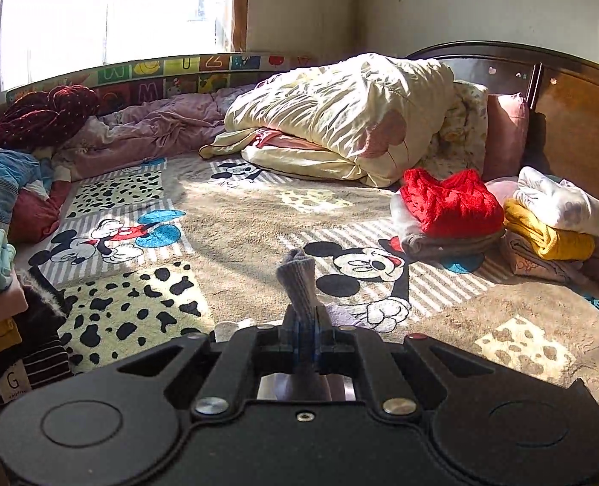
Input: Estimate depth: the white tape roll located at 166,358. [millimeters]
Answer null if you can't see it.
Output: null
Input: At which pixel can you see any blanket, and how far away, in millimeters? Answer null if you can't see it.
Output: 227,228, 635mm
Input: Depth reading at the folded piles located at 454,216 in millimeters? Answer null if you can't see it.
Output: About 530mm
